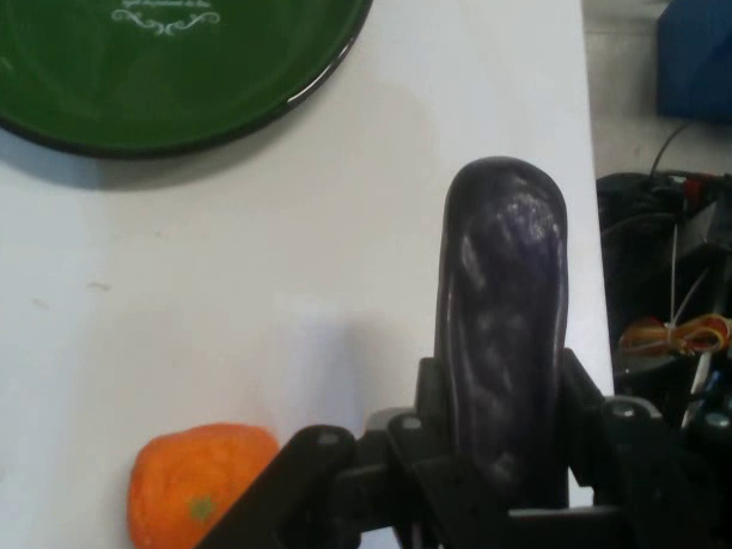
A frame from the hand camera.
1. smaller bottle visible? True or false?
False.
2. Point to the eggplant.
504,261
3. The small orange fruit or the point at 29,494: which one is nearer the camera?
The small orange fruit.
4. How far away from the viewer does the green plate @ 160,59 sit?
0.354 m.
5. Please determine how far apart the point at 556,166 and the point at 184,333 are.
0.194 m.
